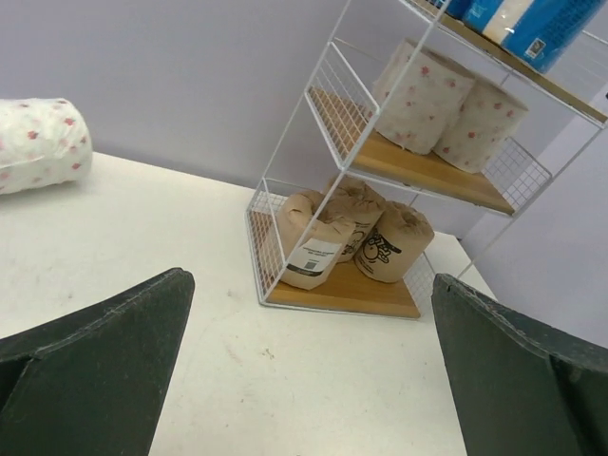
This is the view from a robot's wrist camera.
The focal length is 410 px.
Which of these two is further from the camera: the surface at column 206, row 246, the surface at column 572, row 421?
the surface at column 206, row 246
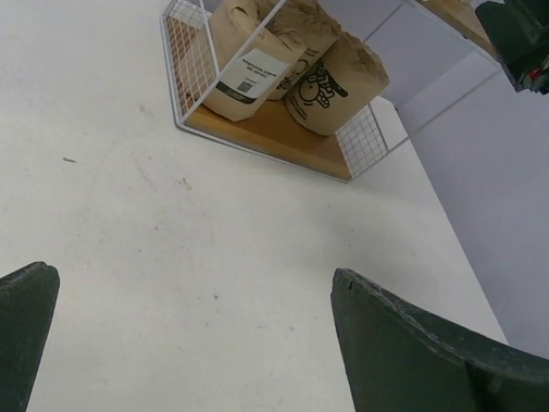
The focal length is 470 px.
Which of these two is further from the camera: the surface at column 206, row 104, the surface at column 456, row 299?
the surface at column 456, row 299
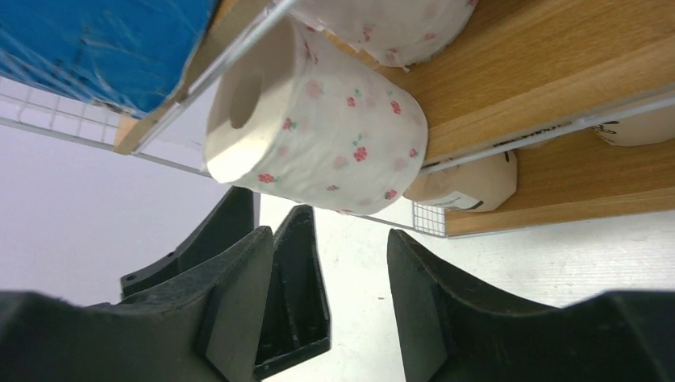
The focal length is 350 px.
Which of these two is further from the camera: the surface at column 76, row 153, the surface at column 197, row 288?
the surface at column 76, row 153
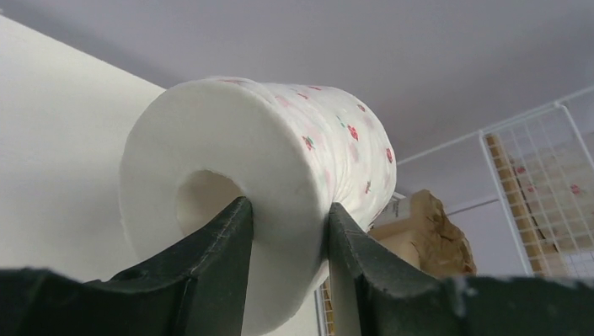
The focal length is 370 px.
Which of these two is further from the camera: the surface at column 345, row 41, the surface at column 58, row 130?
the surface at column 345, row 41
